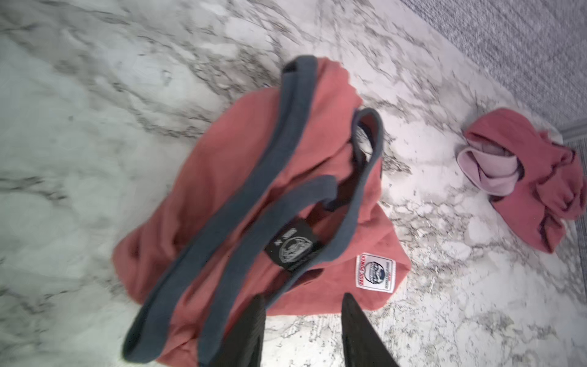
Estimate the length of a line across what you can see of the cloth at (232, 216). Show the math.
Physical span ≈ 24.1 cm
Edge pixels: (113, 254), (380, 169)
Span in the image = √((380 − 113)² + (254 − 169)²) = 280 px
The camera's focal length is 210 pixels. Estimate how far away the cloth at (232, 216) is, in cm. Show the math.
Distance from the camera = focal length × physical span / span in the image = 210 × 24.1 / 280 = 18.1 cm
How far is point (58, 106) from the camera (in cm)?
17.2
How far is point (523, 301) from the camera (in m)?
0.373
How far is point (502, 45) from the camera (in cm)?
45.7
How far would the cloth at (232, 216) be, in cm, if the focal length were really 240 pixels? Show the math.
Distance from the camera = focal length × physical span / span in the image = 240 × 24.1 / 280 = 20.7 cm
